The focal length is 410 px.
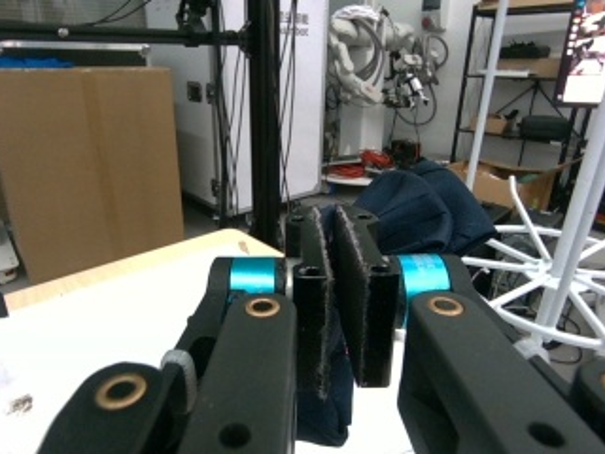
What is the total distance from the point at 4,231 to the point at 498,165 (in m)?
2.901

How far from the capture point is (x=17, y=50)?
170.6 centimetres

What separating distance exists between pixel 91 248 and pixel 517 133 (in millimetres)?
2689

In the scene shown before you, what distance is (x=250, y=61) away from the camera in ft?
4.469

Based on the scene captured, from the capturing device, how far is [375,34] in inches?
118.99

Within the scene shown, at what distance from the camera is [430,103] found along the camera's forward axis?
328.2 cm

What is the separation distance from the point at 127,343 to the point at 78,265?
1.656 m

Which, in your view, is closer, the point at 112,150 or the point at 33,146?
the point at 33,146

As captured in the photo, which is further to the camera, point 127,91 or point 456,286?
point 127,91

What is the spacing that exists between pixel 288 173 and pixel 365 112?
84.7 cm

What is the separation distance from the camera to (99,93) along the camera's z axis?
1.744 m

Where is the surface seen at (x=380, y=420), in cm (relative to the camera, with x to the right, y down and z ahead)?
(6.9, 17.1, 36.6)

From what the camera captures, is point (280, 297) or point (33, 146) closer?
point (280, 297)

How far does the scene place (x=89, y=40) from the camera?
1116mm

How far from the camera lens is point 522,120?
2.748 meters

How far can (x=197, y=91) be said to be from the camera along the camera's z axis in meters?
2.302

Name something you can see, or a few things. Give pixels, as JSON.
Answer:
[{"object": "navy fabric", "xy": [428, 203]}]

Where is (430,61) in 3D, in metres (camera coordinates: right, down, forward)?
(0.985, -1.282, 3.214)
